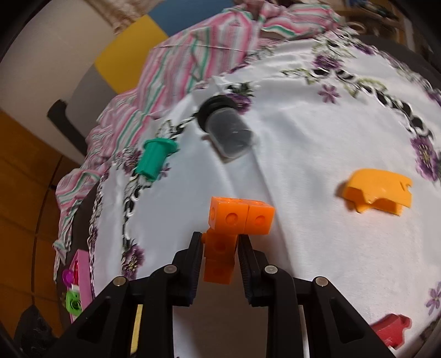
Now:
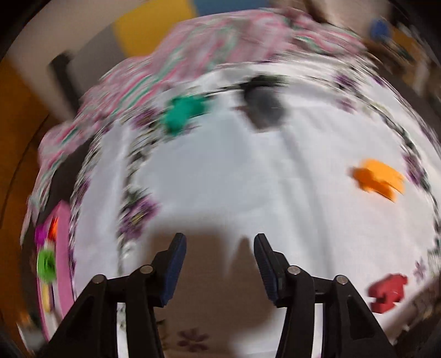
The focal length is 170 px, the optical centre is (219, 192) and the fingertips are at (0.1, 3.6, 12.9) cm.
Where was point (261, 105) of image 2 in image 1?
[218, 134]
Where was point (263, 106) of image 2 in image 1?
[221, 134]
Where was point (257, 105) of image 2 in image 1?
[215, 134]
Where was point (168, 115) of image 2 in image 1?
[141, 162]
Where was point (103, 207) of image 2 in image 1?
[110, 253]
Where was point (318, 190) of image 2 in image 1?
[295, 223]
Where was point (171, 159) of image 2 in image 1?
[152, 206]
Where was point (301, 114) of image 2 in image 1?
[273, 124]
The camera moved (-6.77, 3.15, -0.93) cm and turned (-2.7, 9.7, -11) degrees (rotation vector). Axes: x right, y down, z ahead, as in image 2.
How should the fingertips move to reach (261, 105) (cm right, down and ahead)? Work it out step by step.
Match in image 1: (218, 134)
Lens distortion: significant, but it mostly cancels in the depth
Corrected for the turn = (218, 134) rotated by (2.7, -9.7, 11) degrees = (201, 122)
Shift in x = 201 - 261 = -60 px
Pixels from centre = 201 - 219 = -18 px
Depth = (focal length * move right - pixels from centre * move ahead) / shift = (170 * (-6.77) - (-18) * (-0.93)) / (-60) = (-1150.9 - 16.74) / (-60) = -1167.64 / (-60) = 19.5 cm
Right of the camera ~ 5.4 cm
Down from the camera ~ -11.2 cm
Offset = (right, down, depth) - fingertips = (5.4, -11.2, 19.5) - (0.1, 3.6, 12.9) = (5.3, -14.8, 6.6) cm
If I closed now, would that point be between the fingertips? no
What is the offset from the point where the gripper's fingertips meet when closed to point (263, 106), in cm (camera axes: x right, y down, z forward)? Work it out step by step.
Match in image 1: (221, 134)
Lens distortion: too large to triangulate
Depth by eye ~ 18.5 cm
Right of the camera ~ 5.5 cm
Down from the camera ~ -10.6 cm
Offset = (right, down, depth) - fingertips = (5.5, -10.6, 18.5) - (0.1, 3.6, 12.9) = (5.4, -14.2, 5.6) cm
If I closed now, would that point be between the fingertips? no
